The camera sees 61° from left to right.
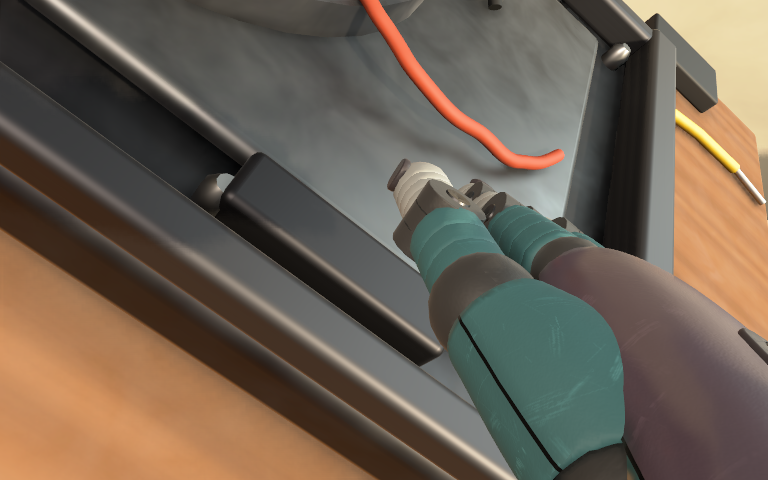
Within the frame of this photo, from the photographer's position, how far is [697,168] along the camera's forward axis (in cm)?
87.0

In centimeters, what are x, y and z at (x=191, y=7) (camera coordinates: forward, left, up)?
(36.0, 10.7, 12.9)

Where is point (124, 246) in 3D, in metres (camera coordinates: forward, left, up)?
(0.286, 0.115, -0.003)

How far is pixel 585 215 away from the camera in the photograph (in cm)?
53.9

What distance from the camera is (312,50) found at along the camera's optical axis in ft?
1.322

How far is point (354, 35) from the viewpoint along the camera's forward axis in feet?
1.424

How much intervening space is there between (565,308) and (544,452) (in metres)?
0.025

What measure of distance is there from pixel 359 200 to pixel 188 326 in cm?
11.5

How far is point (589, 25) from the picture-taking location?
0.729m

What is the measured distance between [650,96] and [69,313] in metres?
0.546

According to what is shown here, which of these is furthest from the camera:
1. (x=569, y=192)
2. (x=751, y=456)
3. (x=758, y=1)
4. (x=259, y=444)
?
(x=758, y=1)

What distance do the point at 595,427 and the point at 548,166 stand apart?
41.4 centimetres

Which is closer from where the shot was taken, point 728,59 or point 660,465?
point 660,465

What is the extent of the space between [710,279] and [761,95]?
1932mm

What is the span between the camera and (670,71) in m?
0.686

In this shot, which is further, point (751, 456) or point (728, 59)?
point (728, 59)

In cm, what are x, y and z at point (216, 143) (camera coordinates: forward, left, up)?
(34.0, 8.8, 5.1)

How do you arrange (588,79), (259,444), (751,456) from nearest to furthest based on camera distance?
(751,456) → (259,444) → (588,79)

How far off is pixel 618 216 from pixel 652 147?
86mm

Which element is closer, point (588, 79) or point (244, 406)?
point (244, 406)

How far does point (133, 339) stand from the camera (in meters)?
0.334

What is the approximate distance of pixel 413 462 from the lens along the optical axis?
0.340 metres

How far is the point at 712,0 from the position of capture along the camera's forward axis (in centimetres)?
215.5
